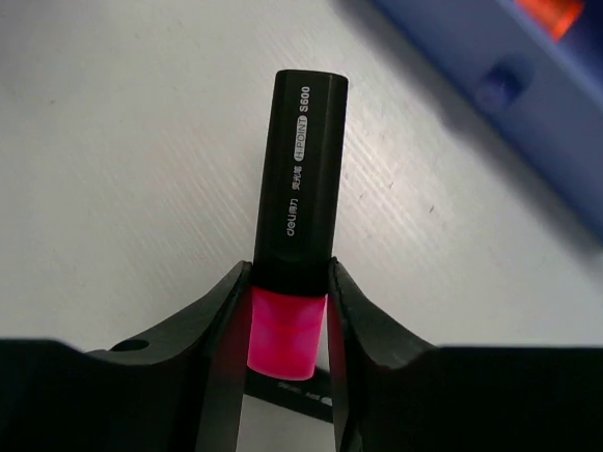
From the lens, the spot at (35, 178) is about 24 cm away.
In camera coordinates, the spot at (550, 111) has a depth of 18 cm.
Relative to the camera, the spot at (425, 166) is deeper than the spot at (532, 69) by 6 cm.
